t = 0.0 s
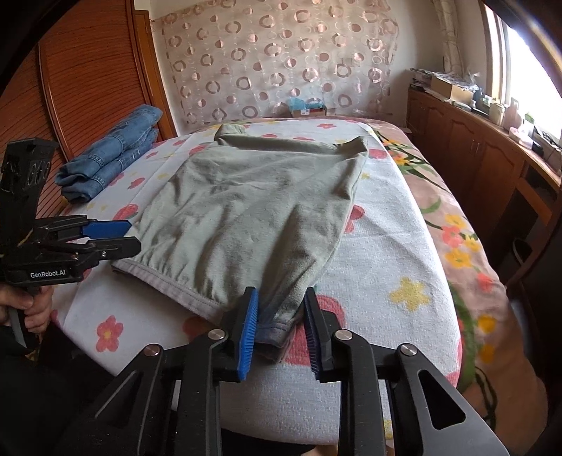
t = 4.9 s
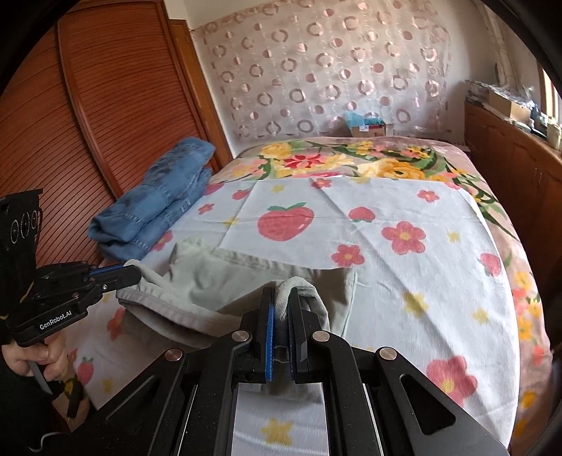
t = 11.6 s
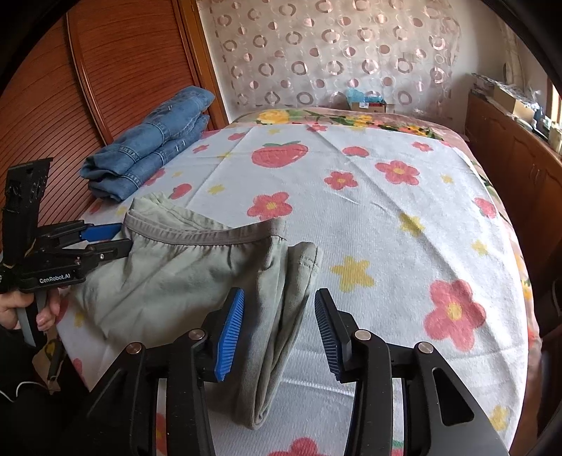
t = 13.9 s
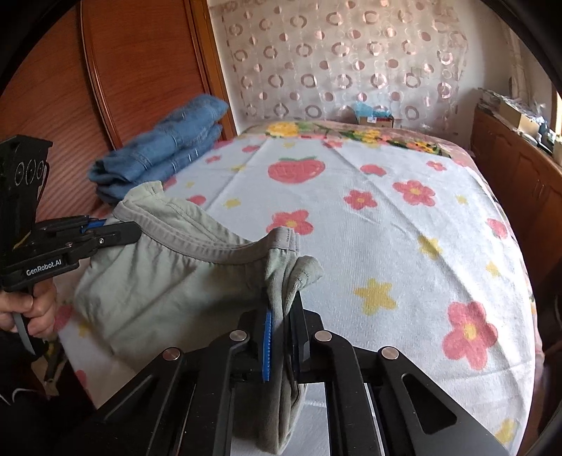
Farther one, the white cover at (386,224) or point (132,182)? point (132,182)
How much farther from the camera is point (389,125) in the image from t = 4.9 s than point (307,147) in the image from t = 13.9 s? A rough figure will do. 1200 mm
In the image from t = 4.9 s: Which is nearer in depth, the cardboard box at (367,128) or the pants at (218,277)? the pants
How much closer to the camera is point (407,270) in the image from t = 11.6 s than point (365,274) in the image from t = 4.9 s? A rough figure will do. 86 mm
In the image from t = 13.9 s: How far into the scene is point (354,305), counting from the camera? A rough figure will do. 140 mm
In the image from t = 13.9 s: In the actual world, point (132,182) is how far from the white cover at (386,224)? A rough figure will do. 362 mm
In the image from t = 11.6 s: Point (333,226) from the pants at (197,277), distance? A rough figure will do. 119 mm
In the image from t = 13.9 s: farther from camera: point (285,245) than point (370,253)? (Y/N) N
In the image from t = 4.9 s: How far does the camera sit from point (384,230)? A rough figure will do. 262 mm
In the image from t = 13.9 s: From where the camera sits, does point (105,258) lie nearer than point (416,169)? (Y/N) Y
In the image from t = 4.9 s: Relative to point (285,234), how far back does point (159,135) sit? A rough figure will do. 593 mm
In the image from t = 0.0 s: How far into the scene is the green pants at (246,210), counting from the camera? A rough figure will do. 213 mm
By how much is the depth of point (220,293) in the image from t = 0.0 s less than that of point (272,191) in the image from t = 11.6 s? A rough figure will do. 77 mm
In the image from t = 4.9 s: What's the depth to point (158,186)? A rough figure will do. 344 mm
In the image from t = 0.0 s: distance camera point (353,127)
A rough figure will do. 401 mm
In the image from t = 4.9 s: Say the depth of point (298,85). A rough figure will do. 1560 mm
